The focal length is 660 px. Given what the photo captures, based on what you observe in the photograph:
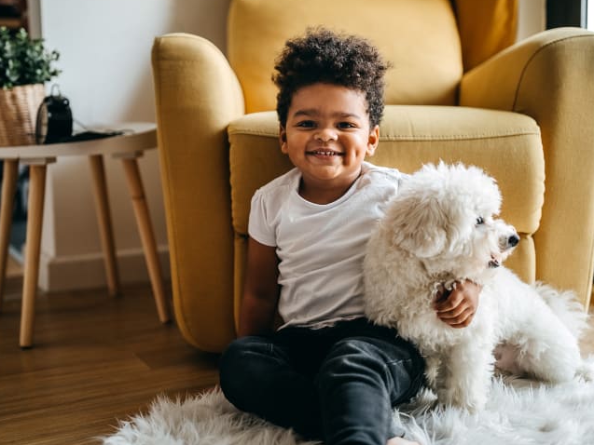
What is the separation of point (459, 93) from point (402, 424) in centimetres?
119

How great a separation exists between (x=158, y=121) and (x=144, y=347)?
0.58 metres

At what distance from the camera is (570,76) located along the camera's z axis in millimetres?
1426

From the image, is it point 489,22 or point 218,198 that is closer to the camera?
point 218,198

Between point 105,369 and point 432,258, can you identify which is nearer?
point 432,258

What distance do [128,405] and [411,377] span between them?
1.82ft

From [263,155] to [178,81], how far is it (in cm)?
24

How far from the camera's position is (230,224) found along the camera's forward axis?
141 centimetres

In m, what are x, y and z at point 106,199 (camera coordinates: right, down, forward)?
(-0.60, -0.07, 2.06)

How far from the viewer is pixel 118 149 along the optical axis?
1626 mm

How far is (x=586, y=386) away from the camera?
4.00 ft

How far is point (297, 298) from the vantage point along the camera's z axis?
1.22 metres

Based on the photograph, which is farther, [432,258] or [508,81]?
[508,81]

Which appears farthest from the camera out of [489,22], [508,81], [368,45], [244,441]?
[489,22]

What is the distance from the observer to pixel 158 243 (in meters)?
2.36

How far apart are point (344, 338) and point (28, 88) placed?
1.17 metres

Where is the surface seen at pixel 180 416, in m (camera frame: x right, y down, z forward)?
(-0.20, 0.33, 1.12)

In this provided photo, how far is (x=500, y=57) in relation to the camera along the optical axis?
1.67m

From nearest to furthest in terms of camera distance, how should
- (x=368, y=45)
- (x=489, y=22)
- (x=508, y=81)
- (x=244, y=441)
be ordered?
(x=244, y=441)
(x=368, y=45)
(x=508, y=81)
(x=489, y=22)

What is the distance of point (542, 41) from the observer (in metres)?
1.48

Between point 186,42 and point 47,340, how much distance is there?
0.86 m

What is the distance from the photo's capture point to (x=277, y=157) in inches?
52.7

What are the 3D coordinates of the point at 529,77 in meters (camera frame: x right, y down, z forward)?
(0.52, -0.33, 1.48)
